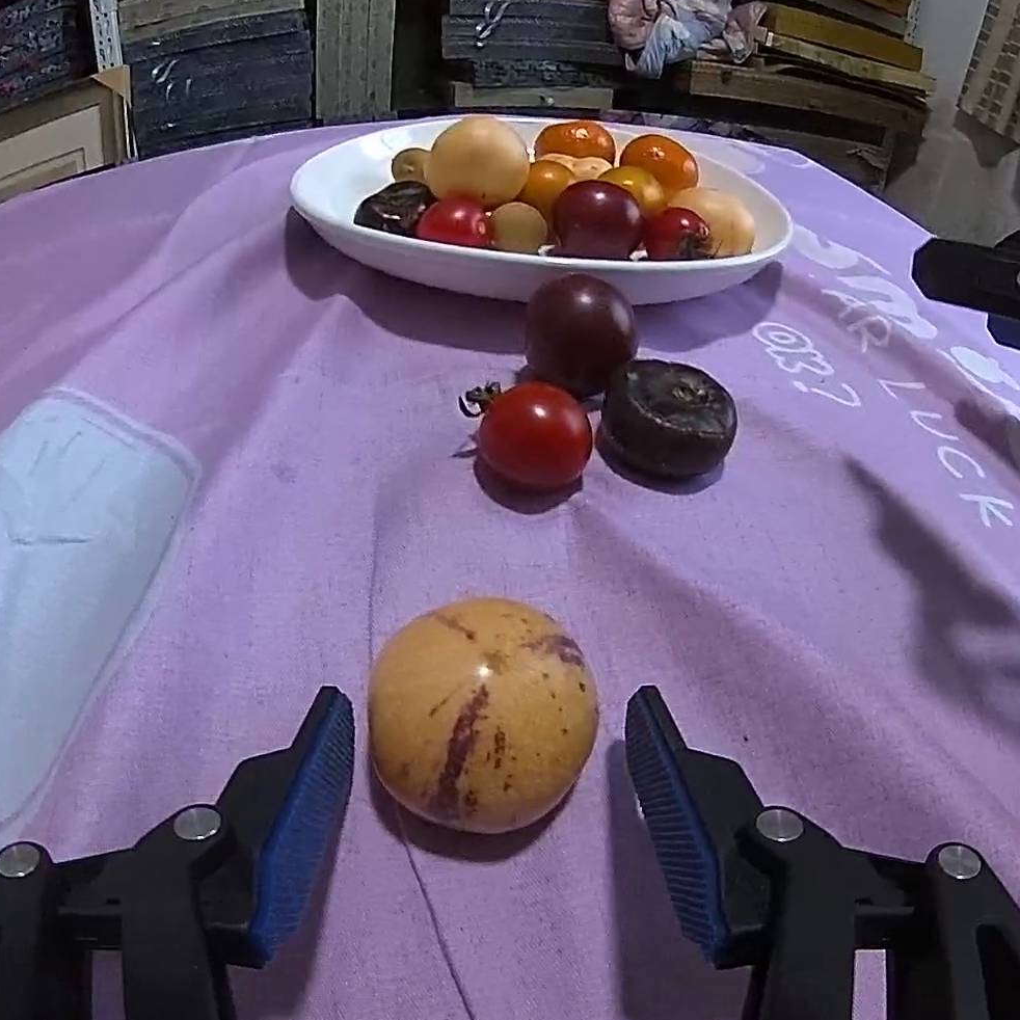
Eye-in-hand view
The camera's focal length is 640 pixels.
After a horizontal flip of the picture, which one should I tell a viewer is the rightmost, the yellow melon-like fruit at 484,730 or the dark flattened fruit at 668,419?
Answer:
The yellow melon-like fruit.
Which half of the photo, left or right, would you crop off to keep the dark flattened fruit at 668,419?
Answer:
Left.
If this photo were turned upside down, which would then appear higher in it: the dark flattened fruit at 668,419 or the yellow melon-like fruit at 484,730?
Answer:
The yellow melon-like fruit.
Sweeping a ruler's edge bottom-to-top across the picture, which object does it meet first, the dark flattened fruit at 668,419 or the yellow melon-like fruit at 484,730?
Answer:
The yellow melon-like fruit.
